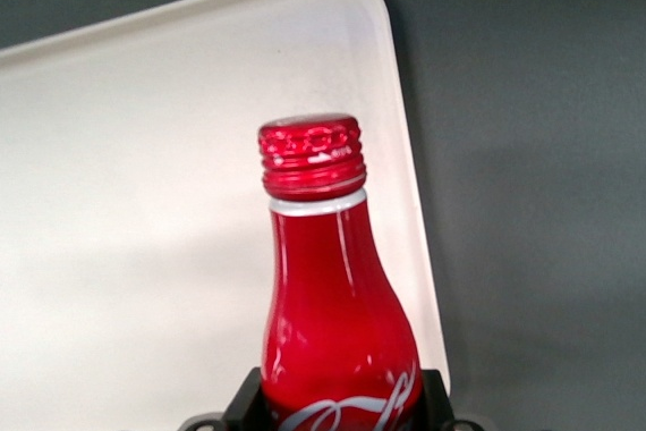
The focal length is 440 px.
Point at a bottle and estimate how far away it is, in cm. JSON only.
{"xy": [341, 369], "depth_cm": 10.8}
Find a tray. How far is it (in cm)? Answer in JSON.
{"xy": [137, 234], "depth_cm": 27.6}
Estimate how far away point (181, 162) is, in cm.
26.3
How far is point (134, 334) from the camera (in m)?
0.29
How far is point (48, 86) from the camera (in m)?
0.27
